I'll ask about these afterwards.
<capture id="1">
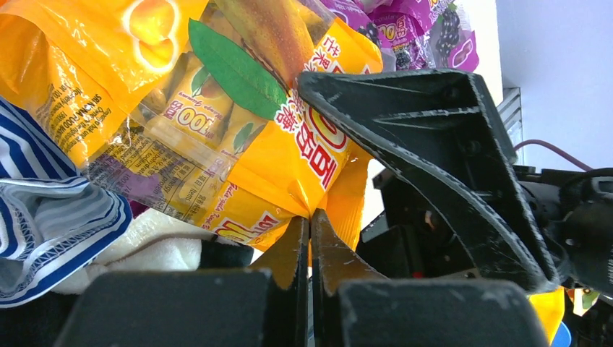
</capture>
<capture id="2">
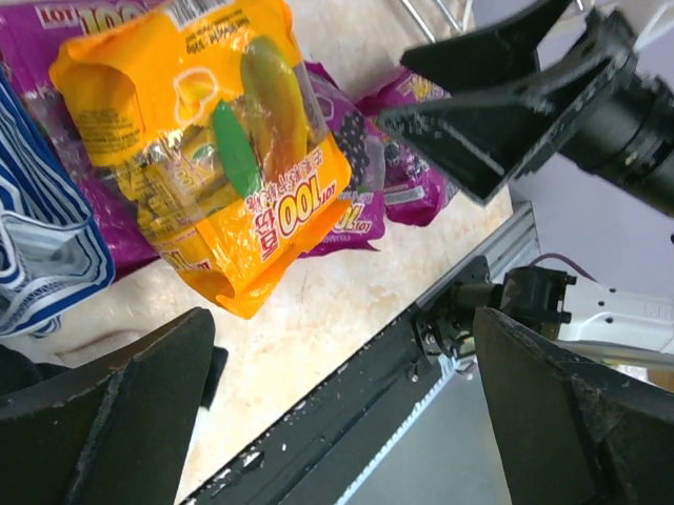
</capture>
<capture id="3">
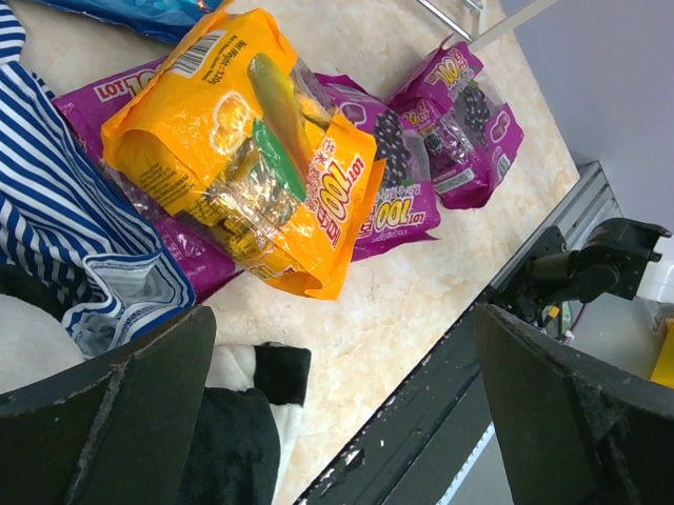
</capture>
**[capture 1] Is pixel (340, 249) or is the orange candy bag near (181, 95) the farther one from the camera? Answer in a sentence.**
Between pixel (340, 249) and the orange candy bag near (181, 95), the object deeper in the scene is the orange candy bag near (181, 95).

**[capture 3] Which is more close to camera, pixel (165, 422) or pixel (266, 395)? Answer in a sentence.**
Of pixel (165, 422) and pixel (266, 395), nearest the camera position is pixel (165, 422).

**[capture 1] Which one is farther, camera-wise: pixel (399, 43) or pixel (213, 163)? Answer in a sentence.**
Of pixel (399, 43) and pixel (213, 163), the one with the larger depth is pixel (399, 43).

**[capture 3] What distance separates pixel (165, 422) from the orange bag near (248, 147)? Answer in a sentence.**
The real-world distance between pixel (165, 422) and the orange bag near (248, 147) is approximately 7.4 inches.

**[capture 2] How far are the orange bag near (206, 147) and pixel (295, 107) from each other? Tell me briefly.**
Straight-line distance, the orange bag near (206, 147) to pixel (295, 107): 2.5 inches.

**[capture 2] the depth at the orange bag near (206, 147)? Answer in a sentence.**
In camera coordinates, the orange bag near (206, 147) has a depth of 9.7 inches.

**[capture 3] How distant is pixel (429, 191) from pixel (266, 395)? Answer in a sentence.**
A straight line from pixel (266, 395) to pixel (429, 191) would be 9.4 inches long.

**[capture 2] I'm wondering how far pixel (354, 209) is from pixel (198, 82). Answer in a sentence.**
In the real scene, pixel (198, 82) and pixel (354, 209) are separated by 7.5 inches, point to point.

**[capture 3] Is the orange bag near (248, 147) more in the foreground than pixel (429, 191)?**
yes

